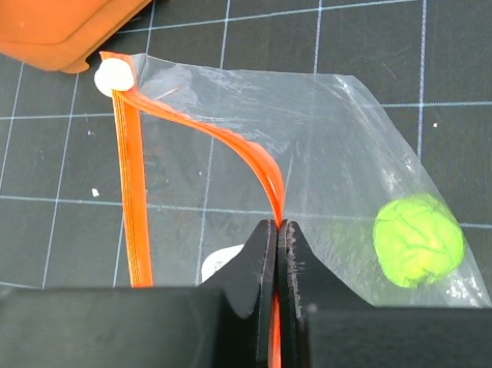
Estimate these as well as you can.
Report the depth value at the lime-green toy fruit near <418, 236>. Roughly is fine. Its depth is about 29 centimetres.
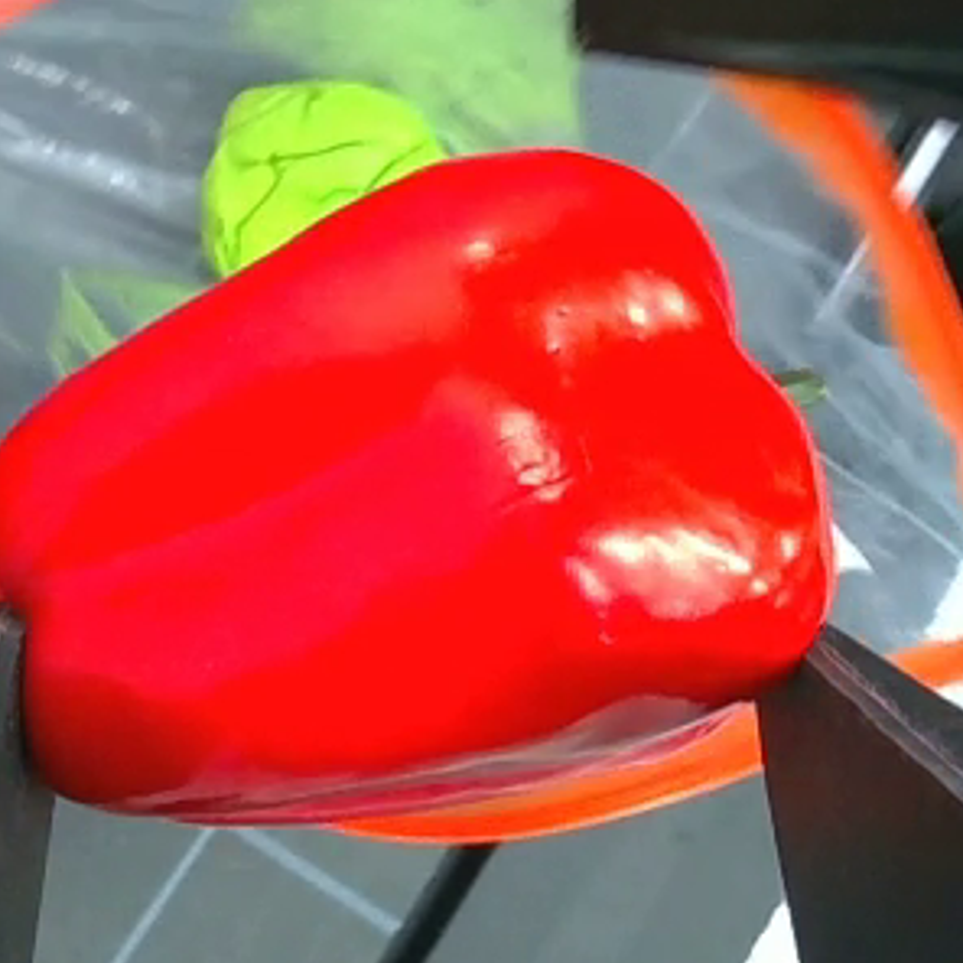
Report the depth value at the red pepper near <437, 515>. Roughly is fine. Its depth is about 11 centimetres.
